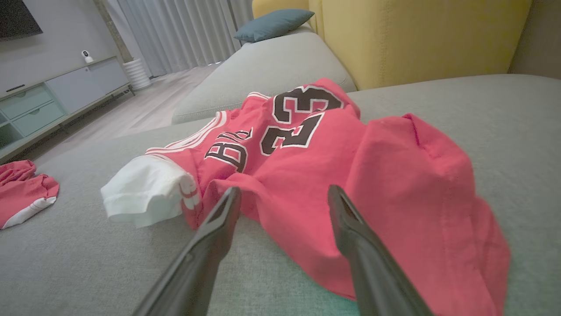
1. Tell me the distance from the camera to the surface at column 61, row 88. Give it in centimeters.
~189.1 centimetres
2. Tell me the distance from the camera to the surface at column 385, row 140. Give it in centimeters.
~14.6 centimetres
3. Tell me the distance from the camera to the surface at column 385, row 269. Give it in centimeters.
~6.5 centimetres
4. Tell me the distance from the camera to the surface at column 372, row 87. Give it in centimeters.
~53.3 centimetres
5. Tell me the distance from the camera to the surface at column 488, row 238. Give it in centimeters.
~12.6 centimetres
